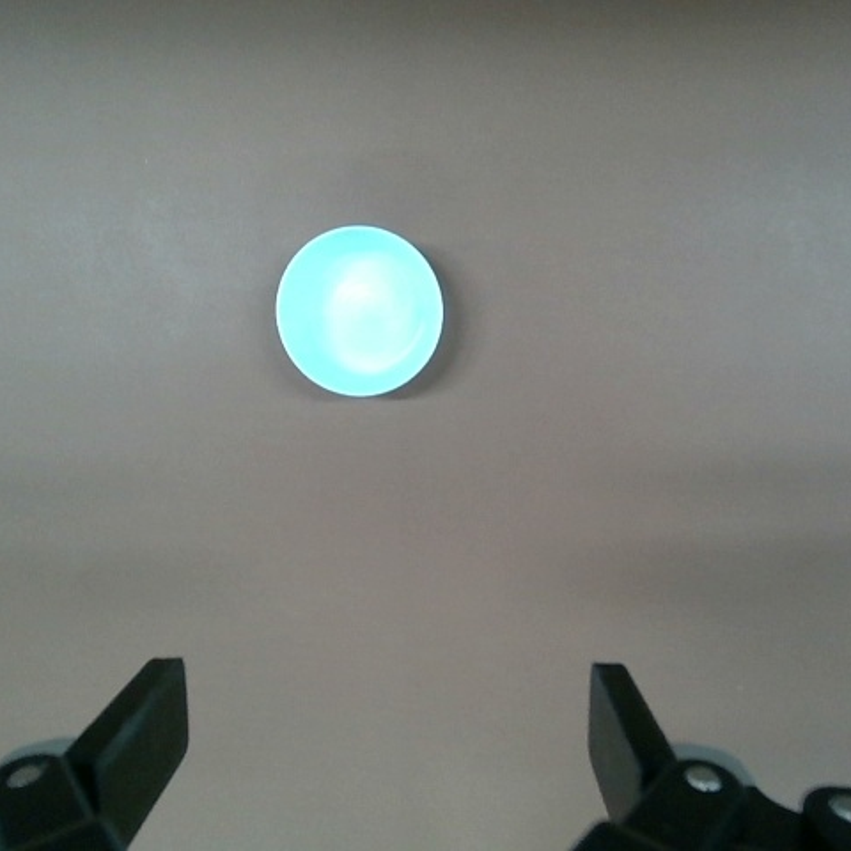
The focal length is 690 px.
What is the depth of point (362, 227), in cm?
48.4
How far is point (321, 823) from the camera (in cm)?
59.0
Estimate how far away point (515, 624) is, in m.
0.555
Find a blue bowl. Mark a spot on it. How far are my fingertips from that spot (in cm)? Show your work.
Where the fingertips would meet: pixel (395, 678), depth ≈ 16.4 cm
Blue bowl: pixel (360, 307), depth ≈ 52.3 cm
Forward = object depth - fingertip depth = 52.3 - 16.4 = 35.9 cm
Right of the fingertips ≈ -5.0 cm
Down from the fingertips ≈ -15.2 cm
Straight-line distance = sqrt(forward^2 + right^2 + down^2) = sqrt(35.9^2 + (-5.0)^2 + (-15.2)^2) = 39.3 cm
